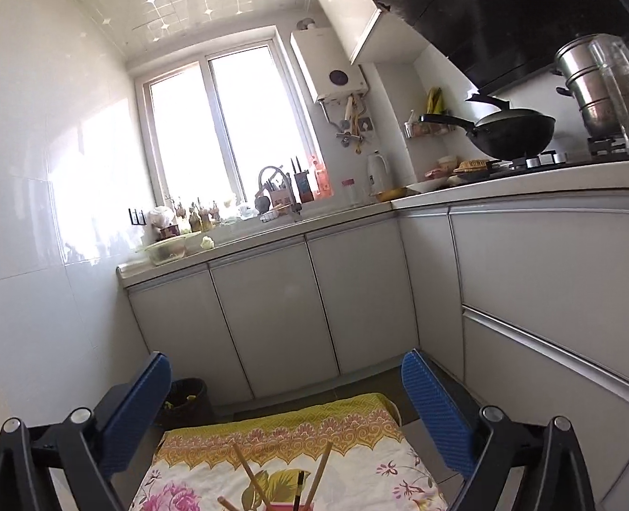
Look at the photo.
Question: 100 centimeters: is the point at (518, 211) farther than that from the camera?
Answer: No

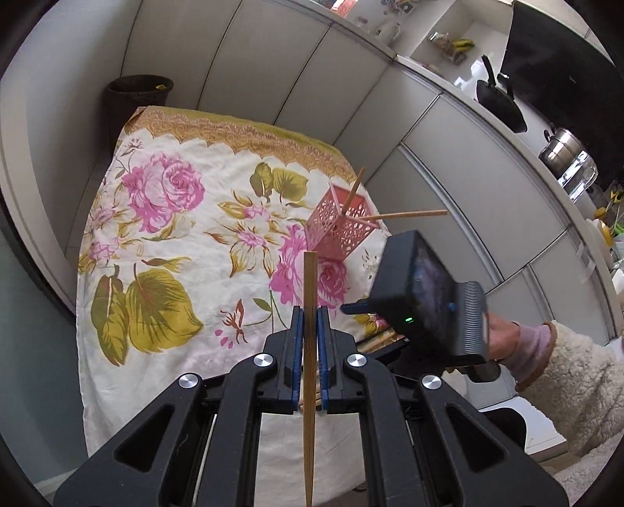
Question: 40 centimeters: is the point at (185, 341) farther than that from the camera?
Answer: No

